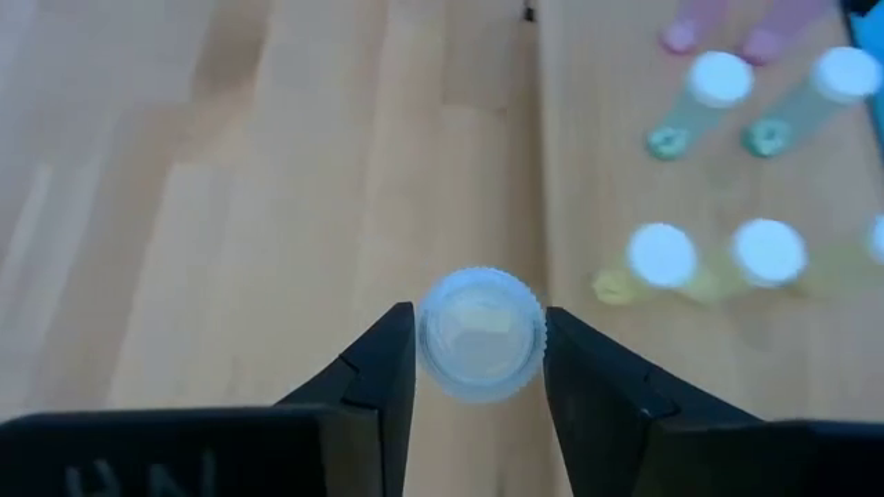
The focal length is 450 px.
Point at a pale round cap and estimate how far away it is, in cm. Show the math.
Position in the image: (660, 253)
Edges: (627, 256), (696, 256)
Span in pixels = 696 - 627 = 69 px
Physical span ~ 2.8 cm
Depth = focal length * physical span / span in pixels = 450 * 2.8 / 69 = 18.3 cm
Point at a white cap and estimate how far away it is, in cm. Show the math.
Position in the image: (479, 312)
Edges: (482, 268), (482, 402)
Span in pixels = 402 - 268 = 134 px
Physical span ~ 3.0 cm
Depth = focal length * physical span / span in pixels = 450 * 3.0 / 134 = 10.1 cm
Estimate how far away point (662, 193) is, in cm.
25.6
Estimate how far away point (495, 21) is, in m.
0.349
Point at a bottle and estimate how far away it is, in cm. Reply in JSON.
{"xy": [720, 75], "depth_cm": 20.6}
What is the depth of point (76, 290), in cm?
28.9
